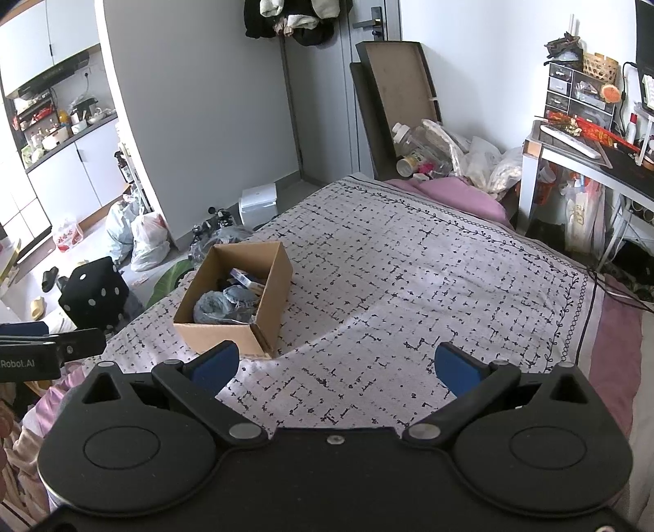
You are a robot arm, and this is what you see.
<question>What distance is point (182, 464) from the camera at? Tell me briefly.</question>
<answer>4.2 centimeters.</answer>
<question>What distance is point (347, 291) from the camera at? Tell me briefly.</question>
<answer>57.6 centimeters.</answer>
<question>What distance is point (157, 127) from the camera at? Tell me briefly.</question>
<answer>114.1 centimeters.</answer>
